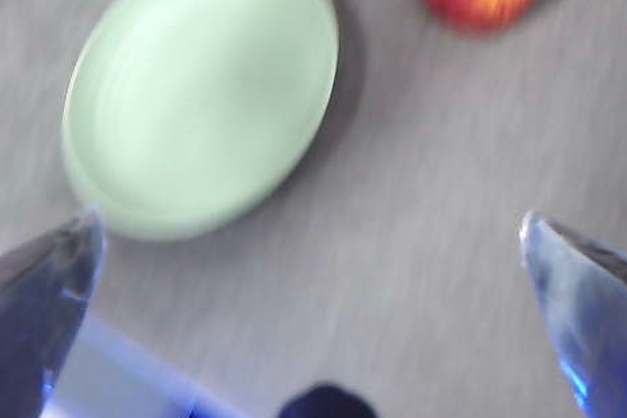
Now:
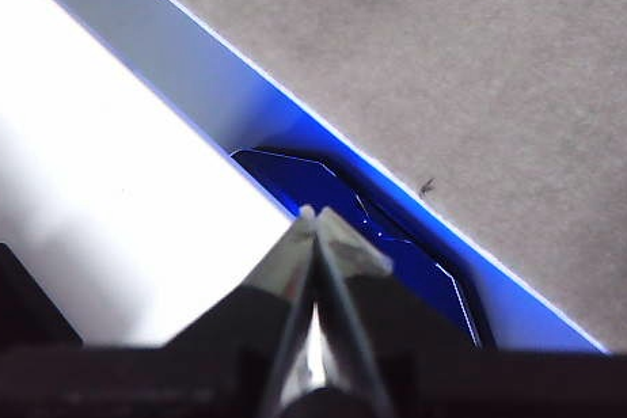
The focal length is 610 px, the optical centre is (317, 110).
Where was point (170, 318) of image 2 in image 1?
out of view
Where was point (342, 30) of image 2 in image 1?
[192, 295]
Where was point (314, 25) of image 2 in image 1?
[167, 294]
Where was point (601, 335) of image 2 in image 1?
out of view
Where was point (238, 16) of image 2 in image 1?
[100, 301]
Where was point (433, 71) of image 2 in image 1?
[274, 318]
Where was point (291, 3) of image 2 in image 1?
[145, 277]
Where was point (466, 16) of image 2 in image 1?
[293, 260]
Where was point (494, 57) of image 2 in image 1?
[323, 294]
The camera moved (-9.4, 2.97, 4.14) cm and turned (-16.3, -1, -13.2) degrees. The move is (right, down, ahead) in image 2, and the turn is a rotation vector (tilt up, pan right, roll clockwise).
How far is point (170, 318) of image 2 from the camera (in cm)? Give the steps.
Match in image 1: out of view, so can't triangulate
Estimated depth ≈ 33.8 cm
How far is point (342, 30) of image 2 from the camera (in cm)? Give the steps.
Match in image 1: (192, 295)
Lens distortion: small
With the camera's turn undone = (192, 295) rotated by (16.3, 1, 13.2) degrees = (190, 87)
Parallax in x = 190 - 342 = -152 px
Pixels from centre = 190 - 317 = -127 px
Depth = (focal length × move right - pixels from centre × move ahead) / parallax = (610 × (-9.4) - (-127) × 4.14) / (-152) = (-5734 - (-525.78)) / (-152) = -5208.22 / (-152) = 34.3 cm
